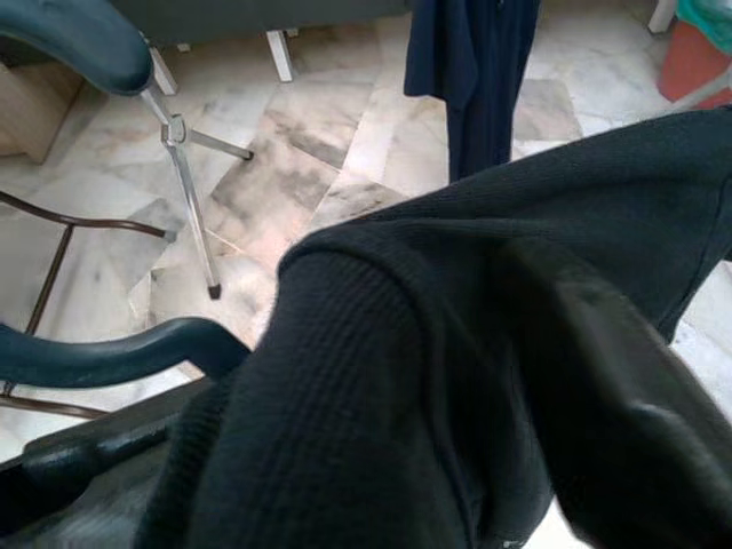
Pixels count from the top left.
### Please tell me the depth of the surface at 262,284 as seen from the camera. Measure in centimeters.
105.1 cm

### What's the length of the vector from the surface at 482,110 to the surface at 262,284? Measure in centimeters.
60.7 cm

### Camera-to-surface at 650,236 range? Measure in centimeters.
11.1 cm

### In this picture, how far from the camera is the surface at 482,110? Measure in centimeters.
72.8 cm

